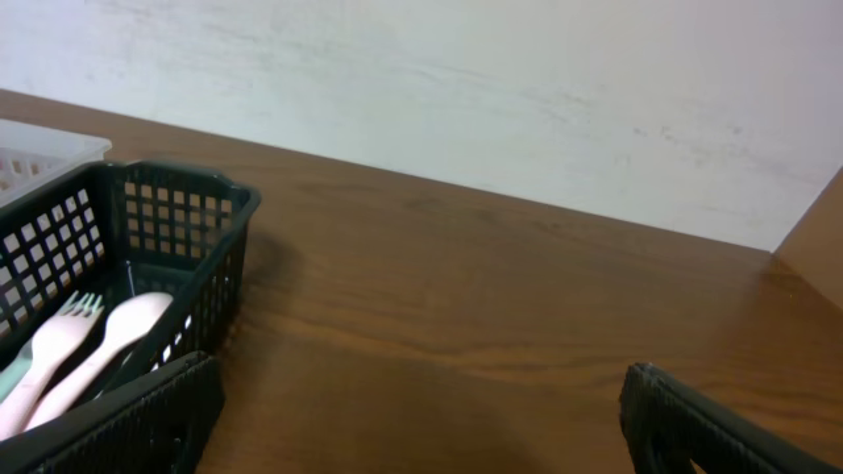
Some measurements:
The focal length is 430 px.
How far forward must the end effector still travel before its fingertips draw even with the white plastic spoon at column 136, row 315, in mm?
166

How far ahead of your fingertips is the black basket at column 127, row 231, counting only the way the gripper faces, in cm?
23.0

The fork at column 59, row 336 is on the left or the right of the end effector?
left

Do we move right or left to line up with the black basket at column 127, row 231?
left

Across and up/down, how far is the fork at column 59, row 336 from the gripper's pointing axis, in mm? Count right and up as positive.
-219, -92

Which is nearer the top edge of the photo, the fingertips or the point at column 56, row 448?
the fingertips

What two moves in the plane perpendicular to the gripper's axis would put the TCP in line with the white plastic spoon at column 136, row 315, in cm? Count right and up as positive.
-19.2, -9.8

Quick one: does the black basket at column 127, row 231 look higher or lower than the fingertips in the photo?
higher

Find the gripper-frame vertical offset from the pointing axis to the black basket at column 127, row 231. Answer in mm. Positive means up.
-64

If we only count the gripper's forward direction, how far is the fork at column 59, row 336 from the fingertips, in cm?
13.5

